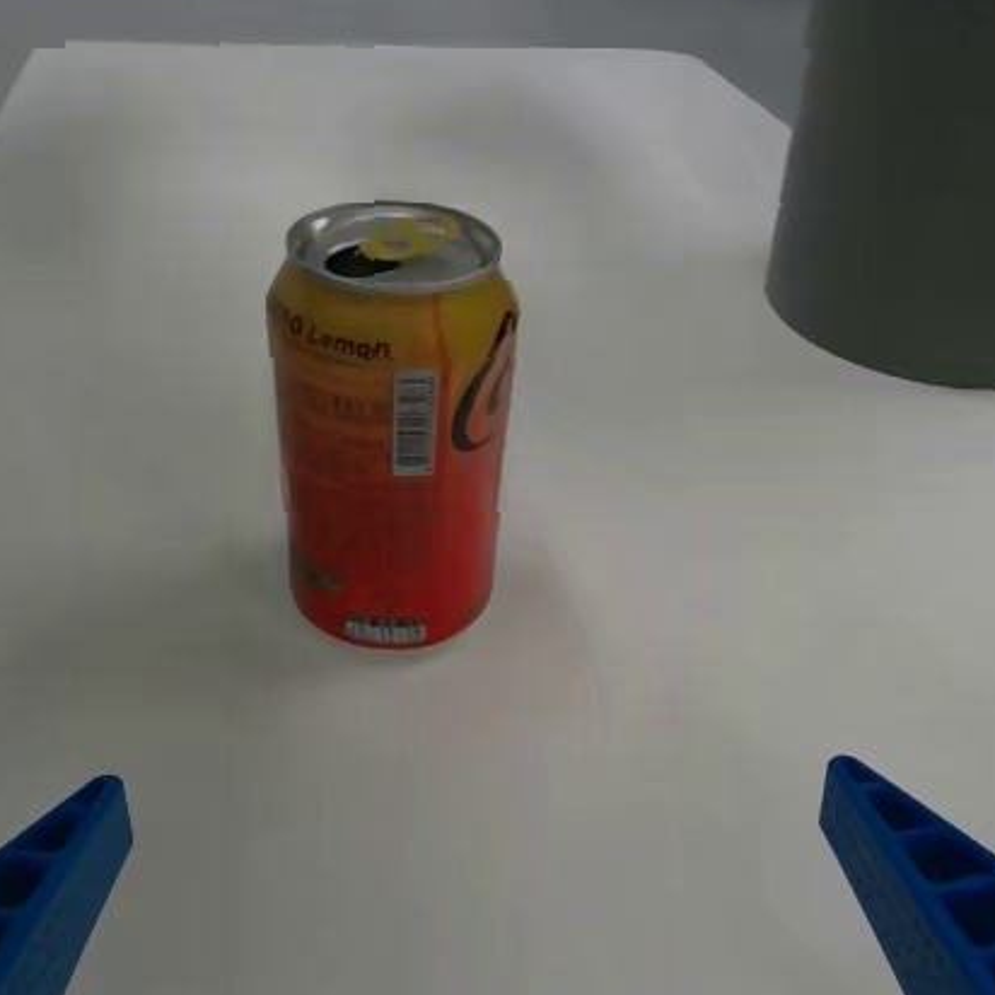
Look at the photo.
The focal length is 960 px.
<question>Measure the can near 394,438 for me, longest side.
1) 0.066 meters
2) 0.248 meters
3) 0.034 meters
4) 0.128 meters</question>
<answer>4</answer>
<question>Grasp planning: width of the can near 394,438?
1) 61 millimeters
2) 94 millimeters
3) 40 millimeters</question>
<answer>1</answer>
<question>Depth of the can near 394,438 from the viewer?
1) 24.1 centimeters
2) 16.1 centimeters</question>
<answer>1</answer>
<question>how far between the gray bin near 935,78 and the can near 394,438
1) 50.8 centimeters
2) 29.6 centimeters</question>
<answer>2</answer>
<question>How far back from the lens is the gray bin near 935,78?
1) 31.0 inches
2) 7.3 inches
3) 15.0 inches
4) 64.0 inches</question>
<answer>3</answer>
